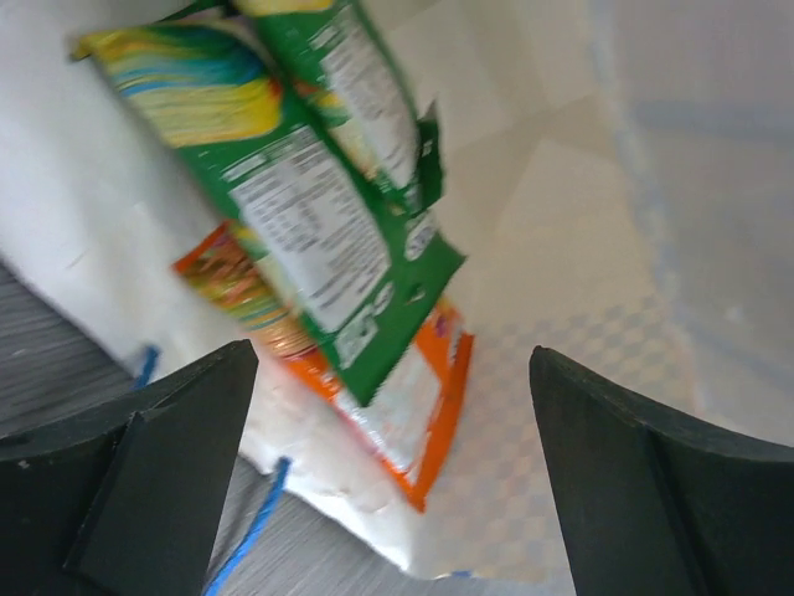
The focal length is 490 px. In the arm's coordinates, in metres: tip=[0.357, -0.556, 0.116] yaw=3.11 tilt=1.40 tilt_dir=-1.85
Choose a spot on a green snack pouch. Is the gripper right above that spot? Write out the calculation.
Green snack pouch: at (360, 270)
Spot straight below the gripper: (219, 386)
Offset right in the image ≈ 0.031 m
Offset up in the image ≈ 0.052 m
Image right, in the arm's axes = (cos(yaw), sin(yaw)) = (cos(3.11), sin(3.11)) = (-1.000, 0.032)
Image up, in the arm's axes = (-sin(yaw), cos(yaw)) = (-0.032, -1.000)
Move = offset right × image right + offset up × image up = 0.031 × (-1.000, 0.032) + 0.052 × (-0.032, -1.000) = (-0.033, -0.051) m
Target = tip + move = (0.357, -0.556) + (-0.033, -0.051) = (0.324, -0.607) m
Length of the move = √((-0.033)² + (-0.051)²) = 0.061 m
Lined up (within 0.02 m)? 0.061 ≥ 0.02, so no
